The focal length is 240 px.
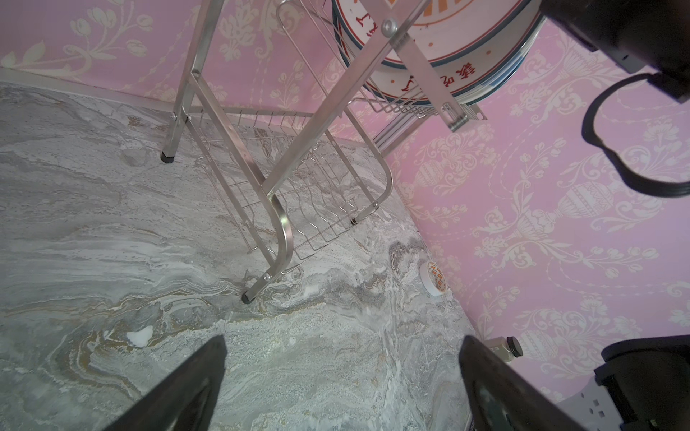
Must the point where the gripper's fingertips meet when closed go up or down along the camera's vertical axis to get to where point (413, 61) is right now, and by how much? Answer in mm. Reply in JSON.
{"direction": "up", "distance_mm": 142}

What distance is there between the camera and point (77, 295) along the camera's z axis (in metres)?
0.235

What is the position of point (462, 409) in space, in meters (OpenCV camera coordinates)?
(0.255, 0.395, 0.513)

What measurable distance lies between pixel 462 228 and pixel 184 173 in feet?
2.486

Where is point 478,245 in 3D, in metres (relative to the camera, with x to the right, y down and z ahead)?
(0.426, 0.099, 0.756)

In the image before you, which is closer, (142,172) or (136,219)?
(136,219)

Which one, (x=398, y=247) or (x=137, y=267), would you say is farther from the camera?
(x=398, y=247)

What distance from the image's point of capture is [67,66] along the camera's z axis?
327mm

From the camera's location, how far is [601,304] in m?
0.596

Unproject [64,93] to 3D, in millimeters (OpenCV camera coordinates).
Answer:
(-364, -144, 316)

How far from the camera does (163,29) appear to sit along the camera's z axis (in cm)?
34.3

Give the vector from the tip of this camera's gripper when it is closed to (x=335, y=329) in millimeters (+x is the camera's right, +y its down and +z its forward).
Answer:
(-12, 135, 313)

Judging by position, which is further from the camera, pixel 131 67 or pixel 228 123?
pixel 131 67

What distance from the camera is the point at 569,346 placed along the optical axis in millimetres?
641

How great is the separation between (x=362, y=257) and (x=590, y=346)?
0.632 metres

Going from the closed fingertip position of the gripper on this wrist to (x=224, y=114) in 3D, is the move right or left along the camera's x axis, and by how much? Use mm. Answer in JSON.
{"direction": "left", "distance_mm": 130}

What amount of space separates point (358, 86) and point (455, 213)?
0.719 m

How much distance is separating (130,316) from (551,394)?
0.984 metres

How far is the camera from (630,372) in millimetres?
261

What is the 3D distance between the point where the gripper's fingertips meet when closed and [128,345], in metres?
0.269

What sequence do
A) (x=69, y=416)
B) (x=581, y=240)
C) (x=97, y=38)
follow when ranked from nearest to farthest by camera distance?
(x=69, y=416)
(x=97, y=38)
(x=581, y=240)

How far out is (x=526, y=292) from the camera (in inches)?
27.17

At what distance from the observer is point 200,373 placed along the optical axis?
77 mm

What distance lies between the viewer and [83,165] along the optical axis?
0.950 feet

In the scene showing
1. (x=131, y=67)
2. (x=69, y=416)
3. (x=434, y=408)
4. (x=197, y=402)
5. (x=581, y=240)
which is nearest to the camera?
(x=197, y=402)

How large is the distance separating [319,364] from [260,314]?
0.115 meters

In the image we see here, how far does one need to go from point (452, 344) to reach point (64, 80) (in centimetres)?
86.6
